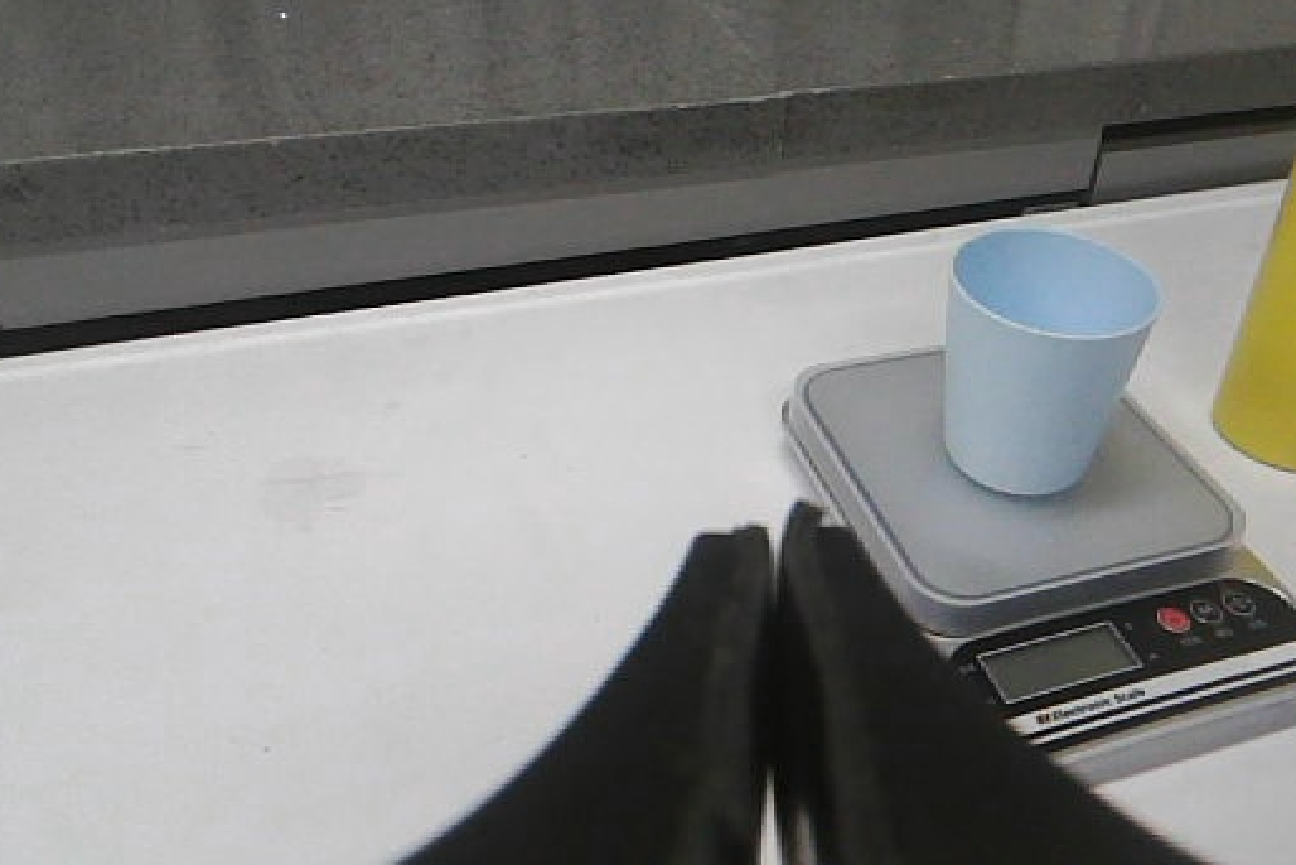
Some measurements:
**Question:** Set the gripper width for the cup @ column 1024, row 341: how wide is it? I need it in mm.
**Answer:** 67 mm

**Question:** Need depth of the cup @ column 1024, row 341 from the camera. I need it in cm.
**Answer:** 42.3 cm

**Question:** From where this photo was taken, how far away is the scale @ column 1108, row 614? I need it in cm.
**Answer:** 44.7 cm

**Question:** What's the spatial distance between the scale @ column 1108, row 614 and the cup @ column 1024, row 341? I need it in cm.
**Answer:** 10.7 cm

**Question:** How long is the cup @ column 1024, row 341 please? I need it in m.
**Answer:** 0.100 m

